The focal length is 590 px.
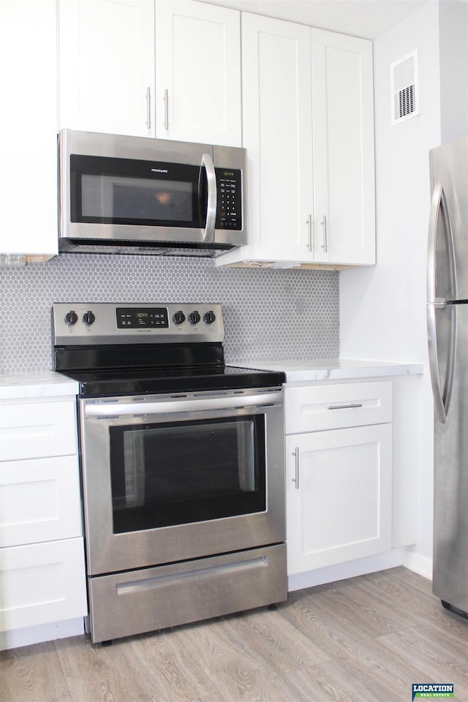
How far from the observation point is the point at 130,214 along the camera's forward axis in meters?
2.29

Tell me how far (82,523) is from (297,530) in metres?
0.83

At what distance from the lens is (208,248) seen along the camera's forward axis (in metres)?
2.58

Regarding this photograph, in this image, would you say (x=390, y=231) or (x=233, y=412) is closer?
(x=233, y=412)

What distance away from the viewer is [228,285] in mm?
2842

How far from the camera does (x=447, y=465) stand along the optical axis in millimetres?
2164

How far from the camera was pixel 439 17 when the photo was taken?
2.40 metres

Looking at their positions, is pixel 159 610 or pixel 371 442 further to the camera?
pixel 371 442

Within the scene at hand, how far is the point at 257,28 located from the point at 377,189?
2.93 feet

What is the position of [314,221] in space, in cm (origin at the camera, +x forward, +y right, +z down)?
(267, 36, -58)

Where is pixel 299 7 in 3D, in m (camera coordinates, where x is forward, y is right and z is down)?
(2.49, 0.28, -1.44)

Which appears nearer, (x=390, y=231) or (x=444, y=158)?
(x=444, y=158)

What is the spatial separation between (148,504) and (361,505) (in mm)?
930

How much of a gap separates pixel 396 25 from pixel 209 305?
4.92ft

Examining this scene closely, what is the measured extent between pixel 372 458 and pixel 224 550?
29.6 inches

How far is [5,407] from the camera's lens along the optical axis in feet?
6.16

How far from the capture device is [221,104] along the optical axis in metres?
2.46

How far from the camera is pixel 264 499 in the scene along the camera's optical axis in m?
2.22

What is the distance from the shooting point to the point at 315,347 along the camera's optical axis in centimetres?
307

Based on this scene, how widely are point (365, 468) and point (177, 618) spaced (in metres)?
0.95

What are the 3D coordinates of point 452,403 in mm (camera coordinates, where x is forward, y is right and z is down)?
(2121, 782, 187)
